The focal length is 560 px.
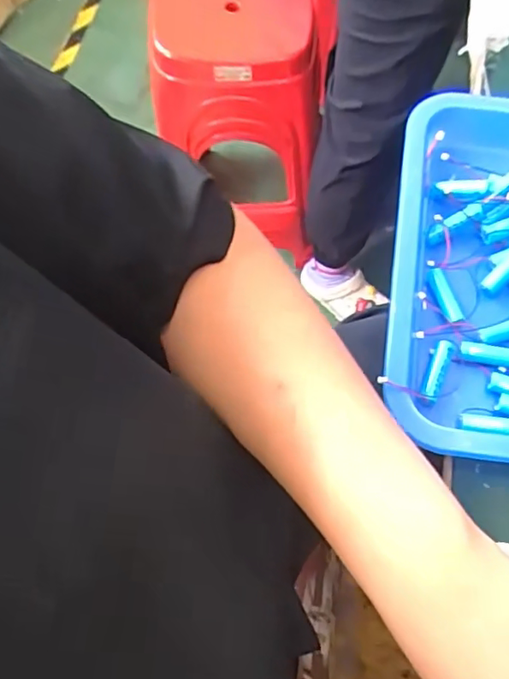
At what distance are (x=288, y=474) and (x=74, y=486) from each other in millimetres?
112

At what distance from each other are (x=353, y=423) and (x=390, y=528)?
5.5cm

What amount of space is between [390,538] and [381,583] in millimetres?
22

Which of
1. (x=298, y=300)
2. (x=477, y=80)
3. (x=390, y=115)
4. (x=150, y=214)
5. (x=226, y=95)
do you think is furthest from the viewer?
(x=226, y=95)

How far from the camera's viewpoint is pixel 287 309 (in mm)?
315

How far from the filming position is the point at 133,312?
1.003ft

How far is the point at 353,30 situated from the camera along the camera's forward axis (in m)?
0.751

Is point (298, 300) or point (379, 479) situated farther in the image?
point (298, 300)

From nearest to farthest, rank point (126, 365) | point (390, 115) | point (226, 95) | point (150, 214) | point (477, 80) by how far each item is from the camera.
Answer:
point (126, 365) → point (150, 214) → point (477, 80) → point (390, 115) → point (226, 95)

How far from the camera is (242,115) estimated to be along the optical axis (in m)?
0.984

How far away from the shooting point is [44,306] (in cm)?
22.7

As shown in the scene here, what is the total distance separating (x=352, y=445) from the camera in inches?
10.88

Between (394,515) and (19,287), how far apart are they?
0.190 m

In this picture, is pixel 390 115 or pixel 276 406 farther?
pixel 390 115

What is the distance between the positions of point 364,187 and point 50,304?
795 mm

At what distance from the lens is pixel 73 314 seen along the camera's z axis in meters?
0.239

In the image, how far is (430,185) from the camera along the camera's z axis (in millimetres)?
465

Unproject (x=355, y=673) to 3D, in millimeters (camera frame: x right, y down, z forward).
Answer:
(135, 448, 710)

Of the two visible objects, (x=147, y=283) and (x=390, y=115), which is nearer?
(x=147, y=283)

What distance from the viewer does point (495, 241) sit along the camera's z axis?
0.437 metres

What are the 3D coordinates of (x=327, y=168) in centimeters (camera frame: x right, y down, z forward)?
(12.6, -28.7, 97.0)

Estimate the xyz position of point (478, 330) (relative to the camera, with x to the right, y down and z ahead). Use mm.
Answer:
(167, -6, 404)

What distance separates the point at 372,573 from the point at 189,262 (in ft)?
0.624
